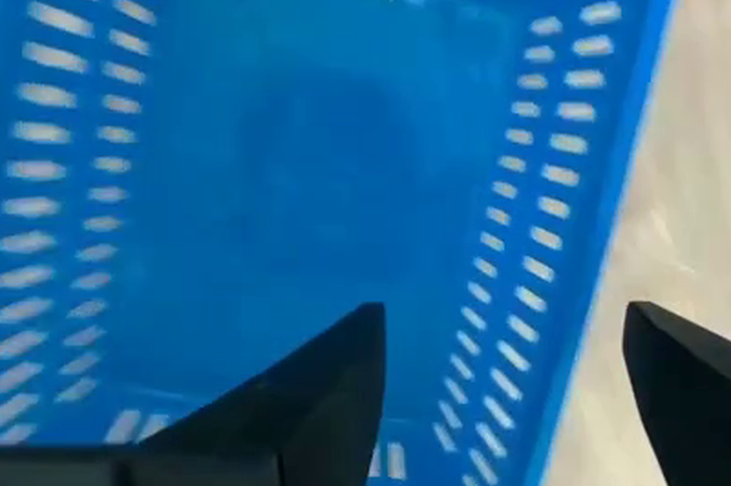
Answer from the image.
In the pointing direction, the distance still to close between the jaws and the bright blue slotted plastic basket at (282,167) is 5.0 cm.
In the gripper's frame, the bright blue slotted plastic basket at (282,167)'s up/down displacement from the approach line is 1.6 cm up.
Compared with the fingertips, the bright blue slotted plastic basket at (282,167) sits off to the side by 5.3 cm to the left.
